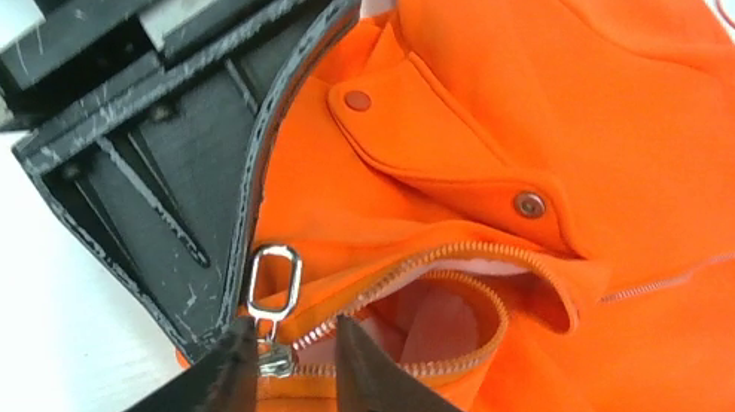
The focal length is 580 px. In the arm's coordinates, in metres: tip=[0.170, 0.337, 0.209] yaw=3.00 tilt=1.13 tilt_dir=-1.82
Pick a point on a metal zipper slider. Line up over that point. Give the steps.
Metal zipper slider: at (275, 356)
Where the gripper would land: (274, 341)
Offset right in the picture ≈ 0.001 m
Offset up in the picture ≈ -0.004 m
Picture right, in the arm's axes = (cos(yaw), sin(yaw)) = (cos(3.00), sin(3.00)) = (-0.990, 0.141)
Picture up, in the arm's axes = (-sin(yaw), cos(yaw)) = (-0.141, -0.990)
Move = offset right * picture right + offset up * picture up = 0.001 * (-0.990, 0.141) + (-0.004) * (-0.141, -0.990) = (0.000, 0.004) m
Goal = tip + move = (0.170, 0.337) + (0.000, 0.004) = (0.170, 0.341) m
Distance to move = sqrt(0.000^2 + 0.004^2) = 0.004 m
Lined up before the move (within 0.02 m)? 0.004 < 0.02, so yes
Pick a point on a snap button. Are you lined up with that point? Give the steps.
Snap button: at (530, 204)
Where the gripper would land: (274, 341)
Offset right in the picture ≈ 0.120 m
Offset up in the picture ≈ 0.067 m
Picture right, in the arm's axes = (cos(yaw), sin(yaw)) = (cos(3.00), sin(3.00)) = (-0.990, 0.141)
Picture up, in the arm's axes = (-sin(yaw), cos(yaw)) = (-0.141, -0.990)
Move = offset right * picture right + offset up * picture up = 0.120 * (-0.990, 0.141) + 0.067 * (-0.141, -0.990) = (-0.128, -0.049) m
Goal = tip + move = (0.170, 0.337) + (-0.128, -0.049) = (0.042, 0.288) m
Distance to move = sqrt((-0.128)^2 + (-0.049)^2) = 0.137 m
Lined up (within 0.02 m)? 0.137 >= 0.02, so no
